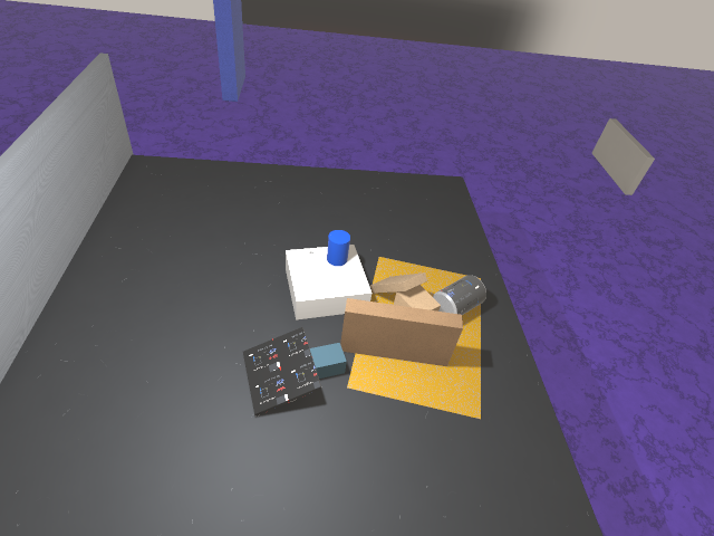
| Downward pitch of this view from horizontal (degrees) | 43 |
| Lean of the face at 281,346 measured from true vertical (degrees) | 70 |
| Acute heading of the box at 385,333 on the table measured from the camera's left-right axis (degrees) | 5 |
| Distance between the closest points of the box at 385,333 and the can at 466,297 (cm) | 7 |
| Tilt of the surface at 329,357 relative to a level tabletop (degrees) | 1 |
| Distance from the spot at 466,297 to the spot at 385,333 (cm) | 23 |
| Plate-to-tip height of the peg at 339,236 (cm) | 7 |
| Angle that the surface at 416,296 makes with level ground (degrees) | 0 |
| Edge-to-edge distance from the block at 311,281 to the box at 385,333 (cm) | 7 |
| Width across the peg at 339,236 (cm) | 5 |
